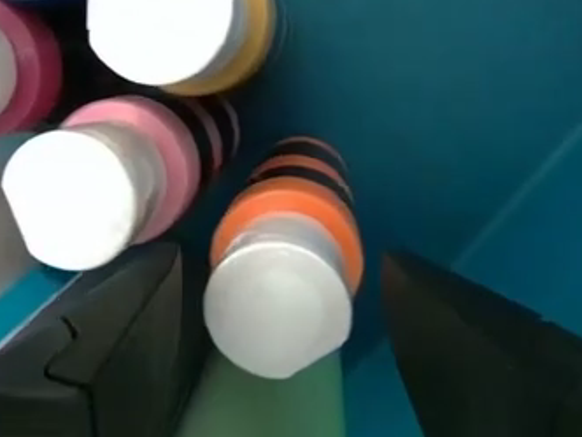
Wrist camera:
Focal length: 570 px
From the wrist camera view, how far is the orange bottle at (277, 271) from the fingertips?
1.0cm
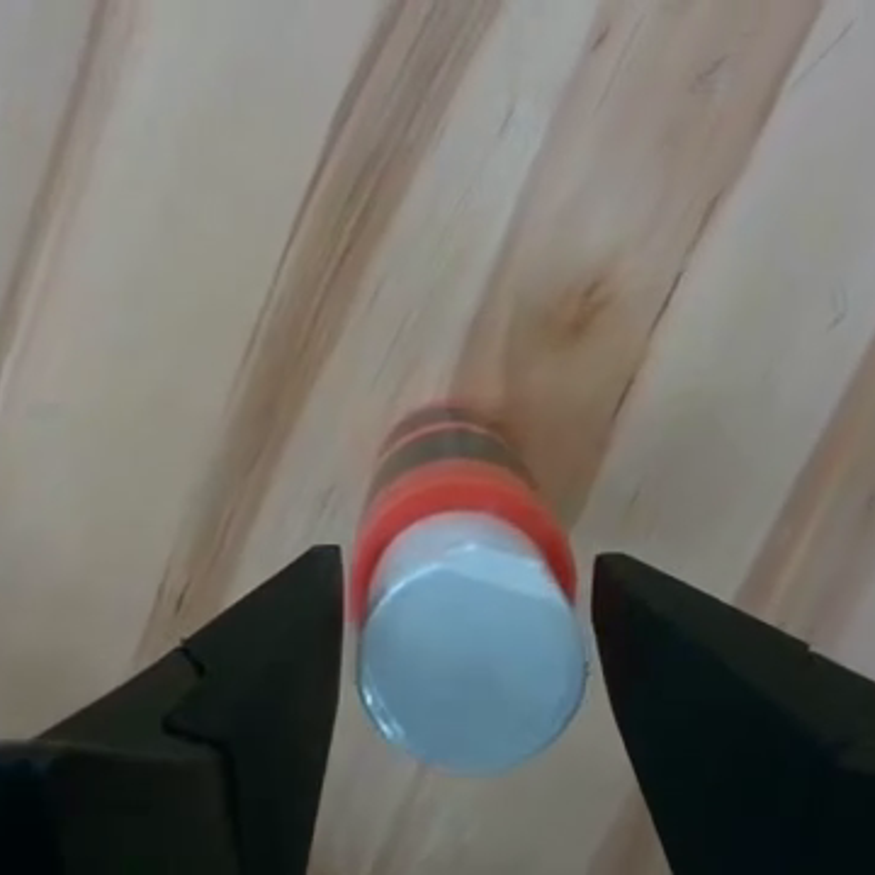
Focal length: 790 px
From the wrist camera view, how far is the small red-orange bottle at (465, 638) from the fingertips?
2.1cm
